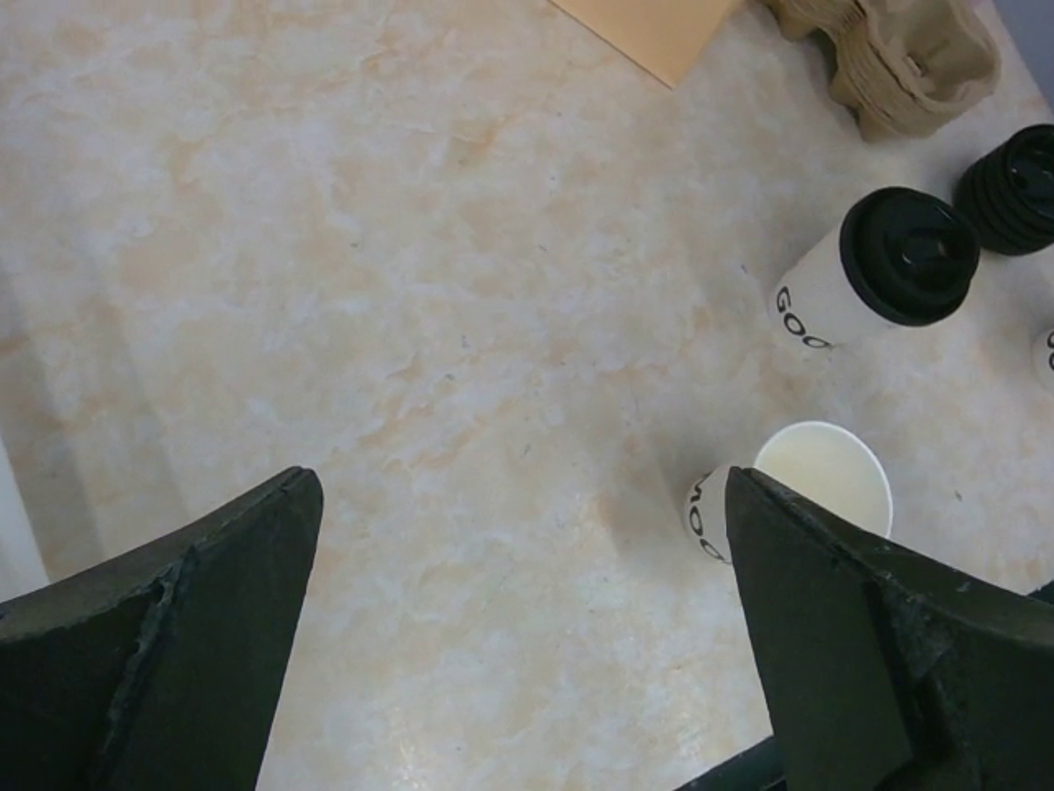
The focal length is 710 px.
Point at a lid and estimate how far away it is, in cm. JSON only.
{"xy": [908, 246], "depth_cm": 42.3}
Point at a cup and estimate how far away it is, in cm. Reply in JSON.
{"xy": [812, 457], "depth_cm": 42.1}
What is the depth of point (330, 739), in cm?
40.5
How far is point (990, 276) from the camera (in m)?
0.591
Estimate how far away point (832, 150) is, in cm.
58.4
